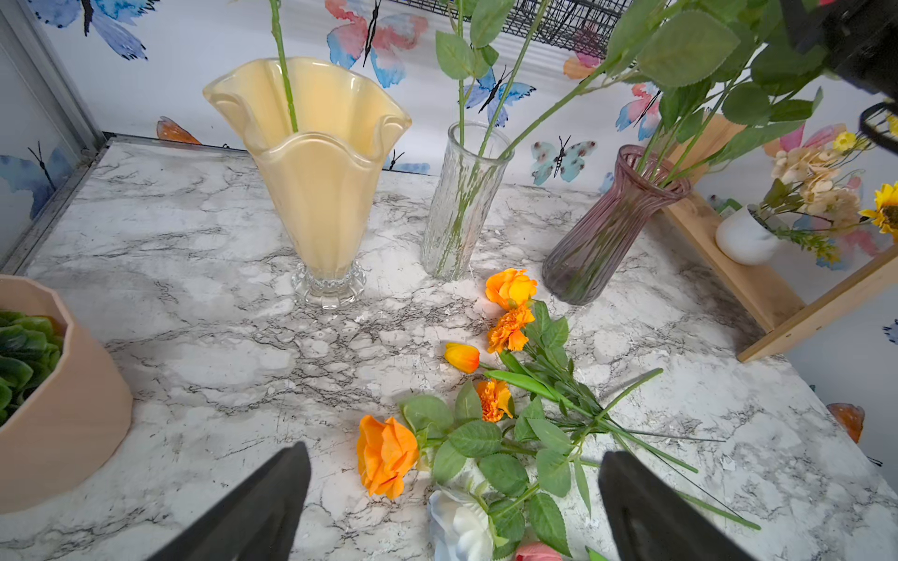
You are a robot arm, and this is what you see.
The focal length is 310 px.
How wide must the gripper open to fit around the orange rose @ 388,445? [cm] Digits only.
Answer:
5.4
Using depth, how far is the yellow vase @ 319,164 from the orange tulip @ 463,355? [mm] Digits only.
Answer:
238
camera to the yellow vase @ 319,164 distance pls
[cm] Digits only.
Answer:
23.6
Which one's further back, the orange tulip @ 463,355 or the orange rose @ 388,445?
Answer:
orange tulip
